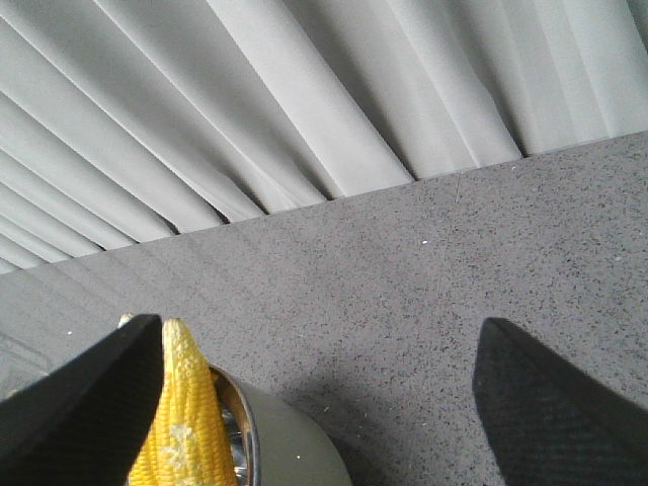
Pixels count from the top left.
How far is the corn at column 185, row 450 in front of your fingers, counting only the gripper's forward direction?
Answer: 15.5 centimeters
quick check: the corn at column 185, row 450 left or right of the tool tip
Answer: left
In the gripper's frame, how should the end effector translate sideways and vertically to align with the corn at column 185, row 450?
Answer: left 8.9 centimeters, down 18.3 centimeters
